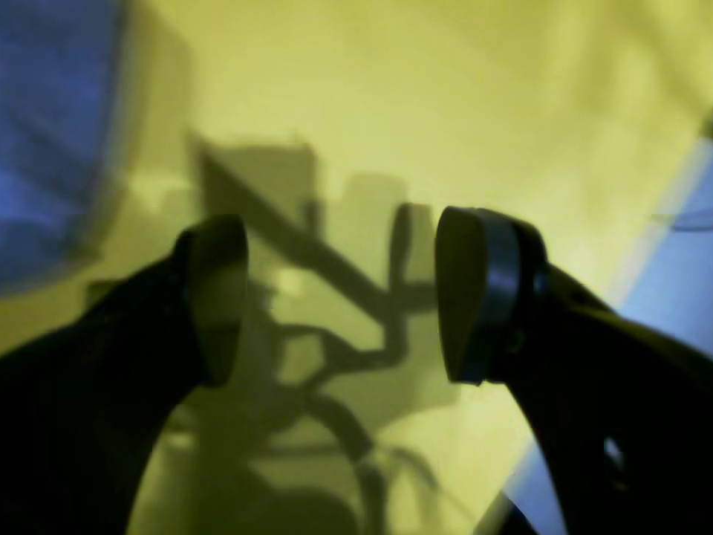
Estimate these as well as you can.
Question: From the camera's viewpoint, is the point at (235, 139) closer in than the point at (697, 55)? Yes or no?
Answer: yes

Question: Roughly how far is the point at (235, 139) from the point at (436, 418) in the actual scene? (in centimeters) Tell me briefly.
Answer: 14.6 centimeters or so.

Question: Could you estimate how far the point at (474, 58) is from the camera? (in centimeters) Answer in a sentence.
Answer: That's 14.0 centimeters.

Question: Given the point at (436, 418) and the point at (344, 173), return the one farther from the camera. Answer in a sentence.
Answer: The more distant is the point at (436, 418).

